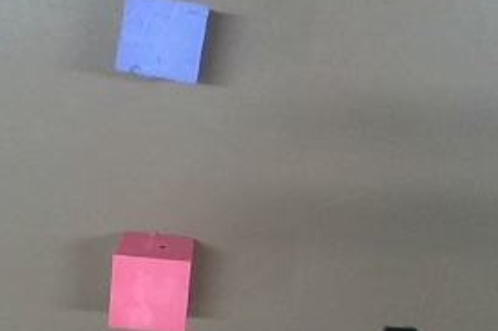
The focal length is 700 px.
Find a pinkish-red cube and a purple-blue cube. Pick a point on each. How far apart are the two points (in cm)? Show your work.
Pinkish-red cube: pixel (151, 261), depth ~ 53.4 cm
Purple-blue cube: pixel (163, 29), depth ~ 51.6 cm
Offset across the image ~ 17.5 cm
Depth offset = 53.4 - 51.6 = 1.8 cm
Total distance = sqrt(offset across the image**2 + depth offset**2) = sqrt(17.5**2 + 1.8**2) = 17.6 cm
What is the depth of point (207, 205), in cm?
59.0
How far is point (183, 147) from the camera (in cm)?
58.4
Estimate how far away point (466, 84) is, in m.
0.582
